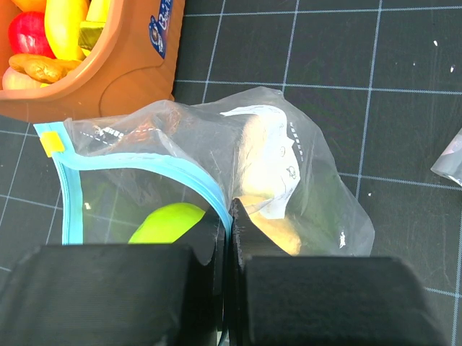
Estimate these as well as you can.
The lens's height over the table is 0.347 m.
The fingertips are 0.203 m off the table.
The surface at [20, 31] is 0.093 m above the table.
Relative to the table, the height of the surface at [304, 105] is 0.000 m.
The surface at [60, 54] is 0.086 m above the table.
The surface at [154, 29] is 0.096 m above the table.
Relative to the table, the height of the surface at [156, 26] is 0.094 m.
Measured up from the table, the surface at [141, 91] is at 0.083 m.
